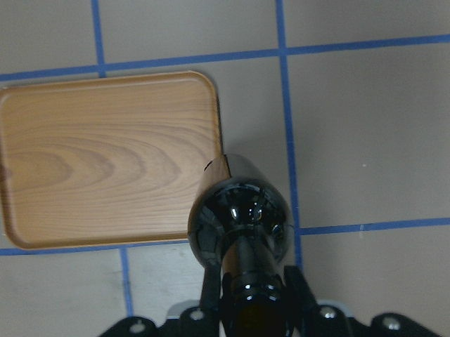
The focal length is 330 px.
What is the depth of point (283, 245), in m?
0.212
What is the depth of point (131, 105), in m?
0.424
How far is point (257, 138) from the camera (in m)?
0.429
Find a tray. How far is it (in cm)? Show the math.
Location: (105, 157)
Edges: (104, 78), (116, 243)
Size in pixels = √((116 − 104)² + (243 − 78)²) = 165 px
True size ≈ 21.7 cm
Distance = focal length × true size ÷ size in pixels = 330 × 21.7 ÷ 165 = 43.4 cm
